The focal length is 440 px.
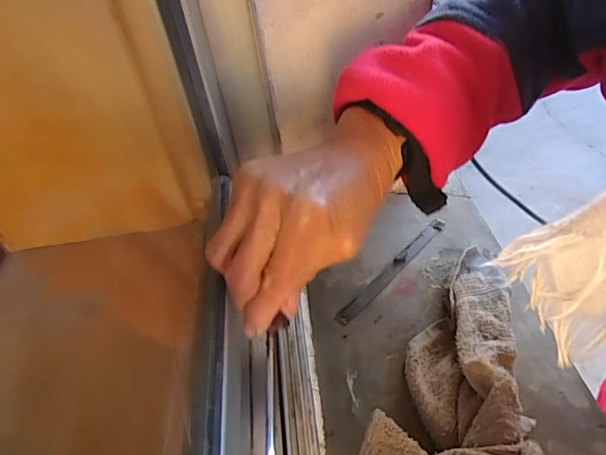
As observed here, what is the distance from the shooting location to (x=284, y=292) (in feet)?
0.782

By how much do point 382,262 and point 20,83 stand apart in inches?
12.86

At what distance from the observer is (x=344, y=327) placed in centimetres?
35.3

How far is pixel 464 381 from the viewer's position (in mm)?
295

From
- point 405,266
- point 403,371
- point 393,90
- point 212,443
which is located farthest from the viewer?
point 405,266

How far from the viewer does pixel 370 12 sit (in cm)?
34.4

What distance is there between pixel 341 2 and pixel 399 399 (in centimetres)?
29.7

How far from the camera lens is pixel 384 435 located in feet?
0.865

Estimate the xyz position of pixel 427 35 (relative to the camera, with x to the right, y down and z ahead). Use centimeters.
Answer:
(7.9, -12.1, 27.6)

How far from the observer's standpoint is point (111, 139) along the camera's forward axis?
37.3 cm

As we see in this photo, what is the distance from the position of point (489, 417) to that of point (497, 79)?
208 mm

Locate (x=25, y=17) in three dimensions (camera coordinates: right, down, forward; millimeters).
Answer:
(-191, -144, 299)

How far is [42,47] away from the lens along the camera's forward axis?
1.033 feet

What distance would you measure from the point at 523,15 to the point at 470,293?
19.9cm

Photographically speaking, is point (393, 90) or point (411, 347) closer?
point (393, 90)

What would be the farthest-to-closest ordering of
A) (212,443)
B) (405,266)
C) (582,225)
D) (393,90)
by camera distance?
(405,266) > (393,90) > (212,443) > (582,225)

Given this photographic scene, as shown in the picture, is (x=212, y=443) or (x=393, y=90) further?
(x=393, y=90)

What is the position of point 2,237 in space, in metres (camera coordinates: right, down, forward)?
(-0.289, 0.010, 0.419)

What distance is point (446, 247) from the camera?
415mm

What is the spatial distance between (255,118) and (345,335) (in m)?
0.197

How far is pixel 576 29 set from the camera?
260mm

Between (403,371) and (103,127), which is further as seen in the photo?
(103,127)

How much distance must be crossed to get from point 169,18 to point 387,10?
172mm
